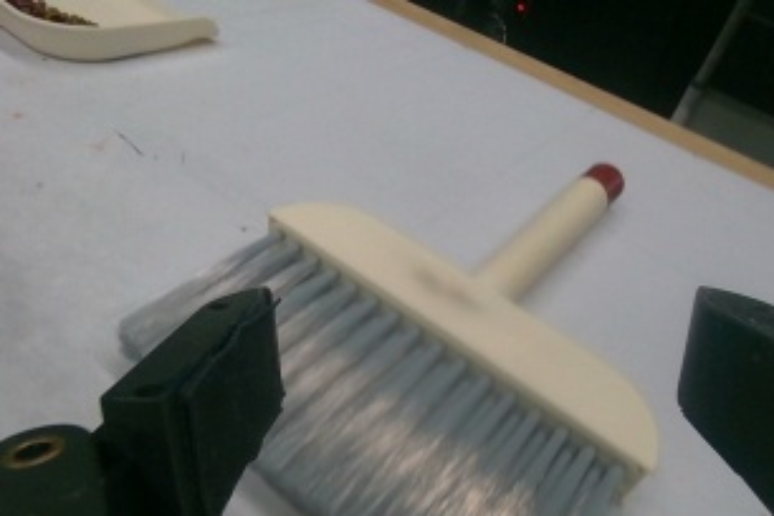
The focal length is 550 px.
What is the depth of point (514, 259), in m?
0.229
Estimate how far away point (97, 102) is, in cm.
27.8
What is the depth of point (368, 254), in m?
0.202
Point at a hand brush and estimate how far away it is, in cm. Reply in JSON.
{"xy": [461, 438], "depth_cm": 16.3}
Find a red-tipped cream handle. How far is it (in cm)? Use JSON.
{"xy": [514, 269], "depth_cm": 22.5}
